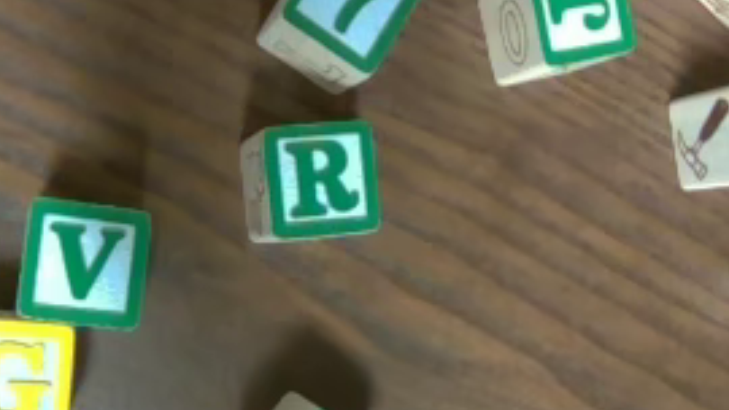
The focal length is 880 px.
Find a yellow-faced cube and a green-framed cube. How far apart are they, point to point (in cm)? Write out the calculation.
Yellow-faced cube: pixel (9, 357), depth ≈ 21.6 cm
Green-framed cube: pixel (87, 238), depth ≈ 21.9 cm
Gap in the image plane ≈ 3.5 cm
Depth gap = 21.9 - 21.6 = 0.3 cm
Distance = sqrt(gap in the image plane^2 + depth gap^2) = sqrt(3.5^2 + 0.3^2) = 3.5 cm
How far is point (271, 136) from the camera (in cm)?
22.9
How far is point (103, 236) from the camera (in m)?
0.22
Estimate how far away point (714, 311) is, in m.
0.30
